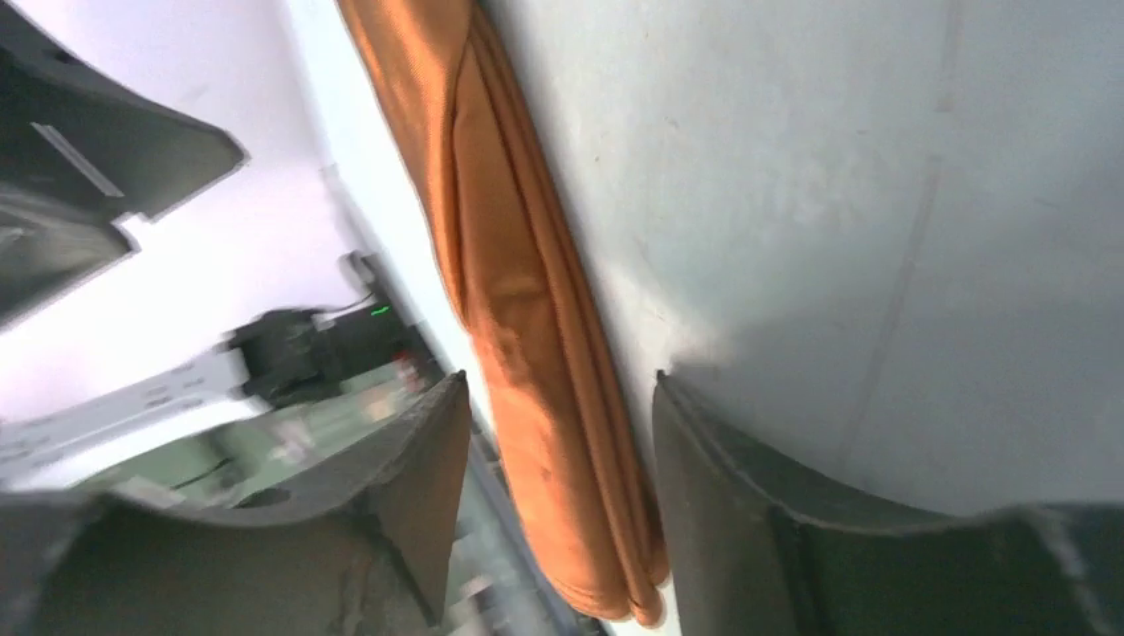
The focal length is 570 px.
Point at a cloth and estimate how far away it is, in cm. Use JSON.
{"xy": [431, 49], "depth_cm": 15.0}
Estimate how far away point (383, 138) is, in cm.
34.7
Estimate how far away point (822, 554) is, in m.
0.051
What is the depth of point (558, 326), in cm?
16.7
